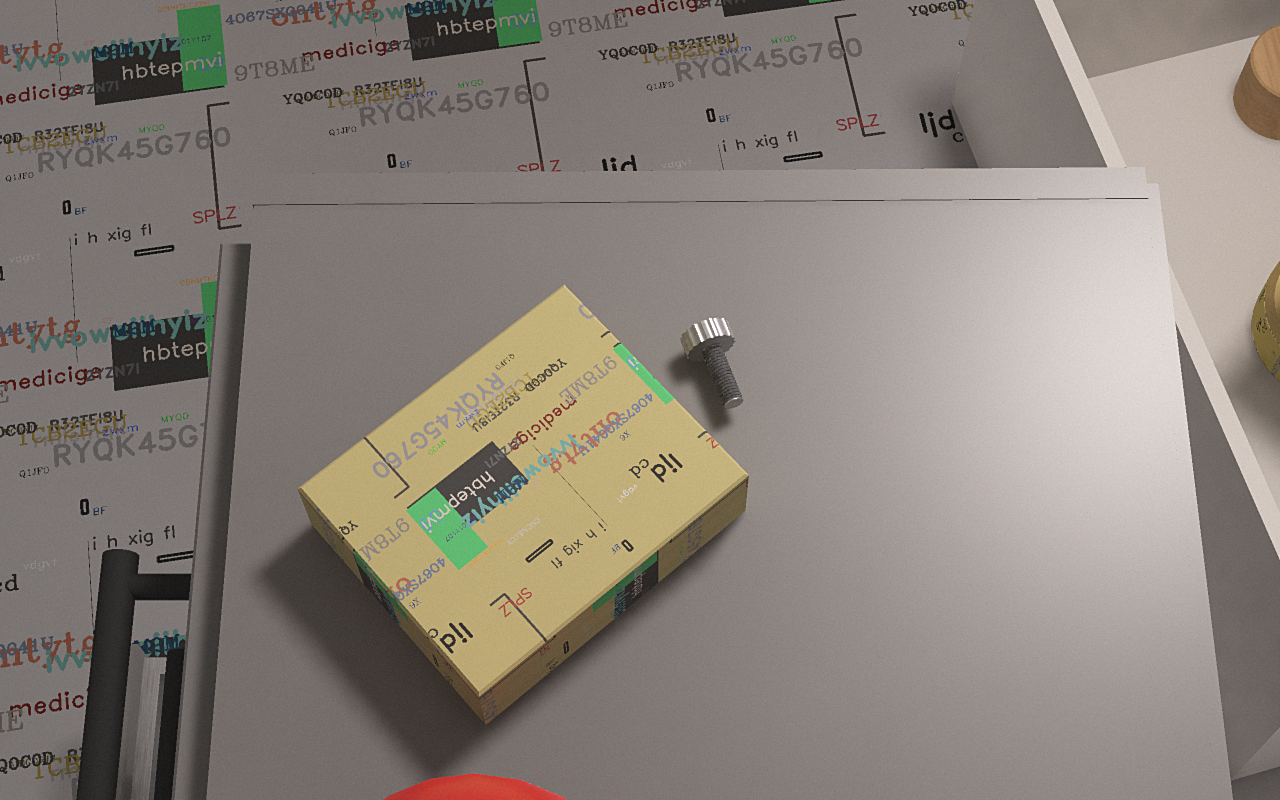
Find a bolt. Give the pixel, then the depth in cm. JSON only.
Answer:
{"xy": [712, 351], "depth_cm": 60.0}

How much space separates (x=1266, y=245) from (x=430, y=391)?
27.86 inches

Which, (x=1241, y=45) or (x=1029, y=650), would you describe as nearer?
(x=1029, y=650)

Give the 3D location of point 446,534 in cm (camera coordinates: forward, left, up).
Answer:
(55.9, 5.0, -3.5)

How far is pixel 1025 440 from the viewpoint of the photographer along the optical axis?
59.8 centimetres

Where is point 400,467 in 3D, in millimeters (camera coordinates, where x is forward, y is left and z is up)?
(567, 63, -18)

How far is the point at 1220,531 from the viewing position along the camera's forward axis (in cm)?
96.8

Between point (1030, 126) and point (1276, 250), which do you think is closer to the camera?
point (1030, 126)

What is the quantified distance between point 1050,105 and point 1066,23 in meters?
0.12

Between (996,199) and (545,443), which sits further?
(996,199)

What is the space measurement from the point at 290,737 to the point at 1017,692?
0.625ft

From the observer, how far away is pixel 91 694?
24.36 inches

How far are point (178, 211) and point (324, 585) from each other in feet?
2.09

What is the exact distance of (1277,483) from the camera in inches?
43.42

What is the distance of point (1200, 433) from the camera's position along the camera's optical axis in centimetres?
96.0

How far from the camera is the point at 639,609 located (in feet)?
1.90

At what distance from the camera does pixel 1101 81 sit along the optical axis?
1.21m

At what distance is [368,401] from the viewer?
0.60 m
